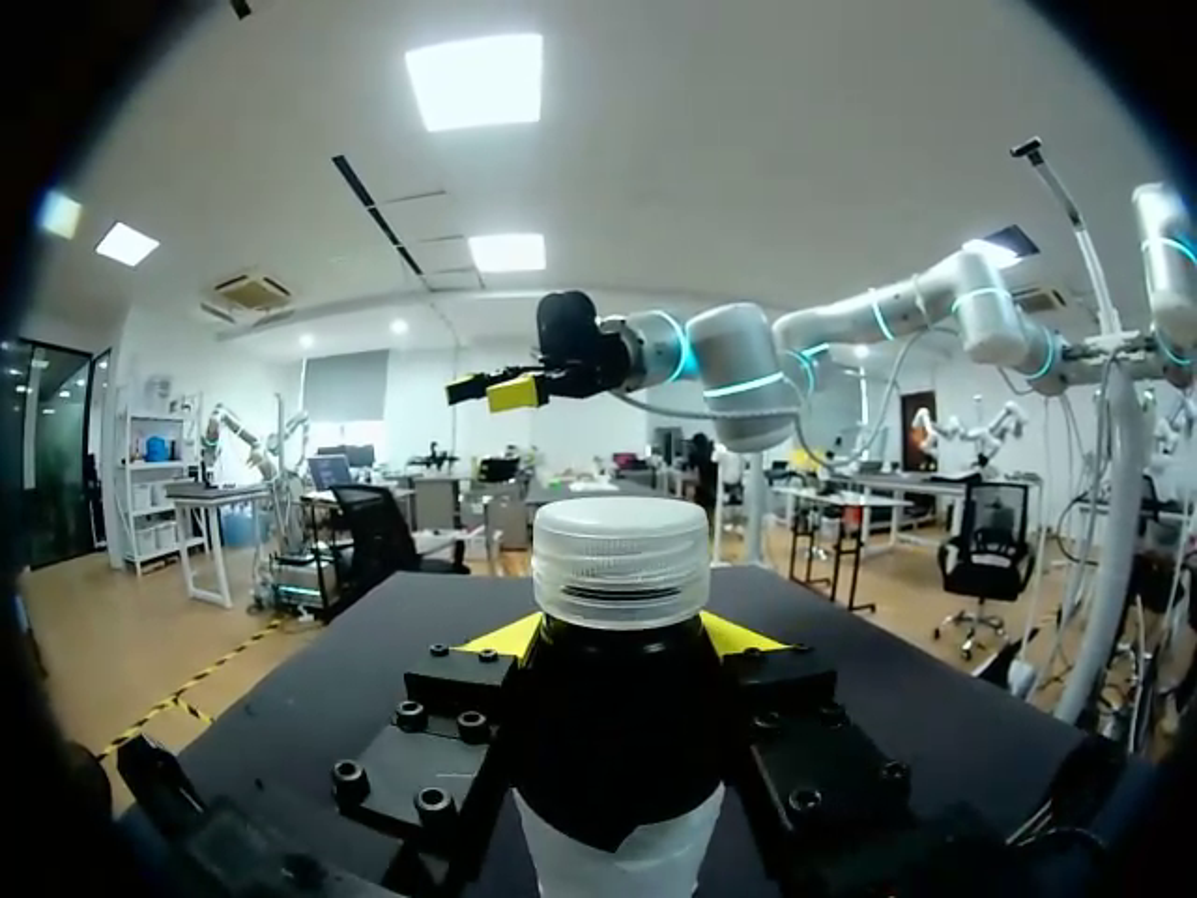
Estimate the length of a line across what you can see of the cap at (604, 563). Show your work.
True size ≈ 4.2 cm
Endpoints: (532, 563), (709, 563)
Size in the image = 709 - 532 = 177 px
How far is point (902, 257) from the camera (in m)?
2.203
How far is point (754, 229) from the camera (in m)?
2.270
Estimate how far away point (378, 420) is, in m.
4.418
